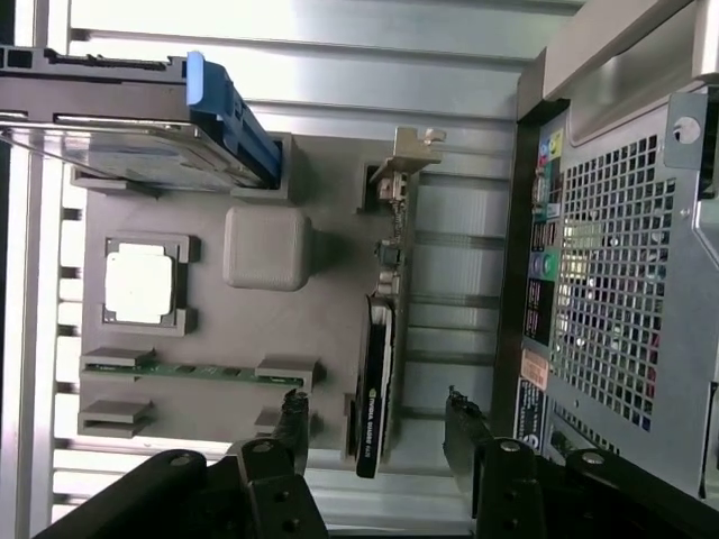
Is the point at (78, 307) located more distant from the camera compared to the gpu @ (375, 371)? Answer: Yep
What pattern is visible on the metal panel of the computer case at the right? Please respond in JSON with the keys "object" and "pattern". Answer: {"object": "metal panel of the computer case", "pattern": "grid of small square holes"}
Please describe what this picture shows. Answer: A black two-fingered gripper is positioned over a grey holder containing computer components, which rests on a ridged metallic surface beside a metal computer case.
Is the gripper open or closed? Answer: The gripper is open.
